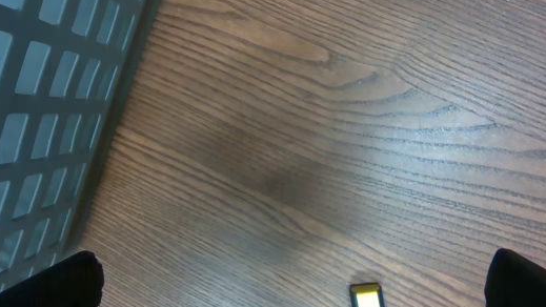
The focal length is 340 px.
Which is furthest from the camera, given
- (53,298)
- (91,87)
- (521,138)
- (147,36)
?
(147,36)

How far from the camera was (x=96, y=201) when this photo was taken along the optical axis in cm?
29.7

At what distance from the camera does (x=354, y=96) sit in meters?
0.264

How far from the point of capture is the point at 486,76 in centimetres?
25.0

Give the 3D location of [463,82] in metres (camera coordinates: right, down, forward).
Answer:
(0.144, -0.054, 0.252)

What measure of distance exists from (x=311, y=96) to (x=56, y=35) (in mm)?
169

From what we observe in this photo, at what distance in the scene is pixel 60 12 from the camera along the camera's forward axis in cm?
17.2

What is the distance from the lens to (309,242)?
274mm

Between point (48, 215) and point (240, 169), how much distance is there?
0.442ft

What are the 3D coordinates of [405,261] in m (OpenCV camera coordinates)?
(0.104, 0.085, 0.265)

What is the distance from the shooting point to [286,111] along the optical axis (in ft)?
0.889

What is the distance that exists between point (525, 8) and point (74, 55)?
0.307 meters

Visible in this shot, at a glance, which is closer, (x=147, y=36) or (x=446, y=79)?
(x=446, y=79)

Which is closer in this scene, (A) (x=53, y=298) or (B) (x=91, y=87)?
(A) (x=53, y=298)

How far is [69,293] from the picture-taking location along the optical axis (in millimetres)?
84

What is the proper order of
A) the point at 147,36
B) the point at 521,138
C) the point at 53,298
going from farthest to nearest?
the point at 147,36
the point at 521,138
the point at 53,298

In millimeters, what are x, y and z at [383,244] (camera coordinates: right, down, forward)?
(87, 72, 267)

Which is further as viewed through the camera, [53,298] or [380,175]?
[380,175]

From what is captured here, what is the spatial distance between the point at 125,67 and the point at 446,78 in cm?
24.7

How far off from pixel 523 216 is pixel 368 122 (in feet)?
0.447

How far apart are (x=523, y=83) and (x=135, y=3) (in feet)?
0.943

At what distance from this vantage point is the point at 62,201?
0.241 m

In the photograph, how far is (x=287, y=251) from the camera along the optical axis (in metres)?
0.277
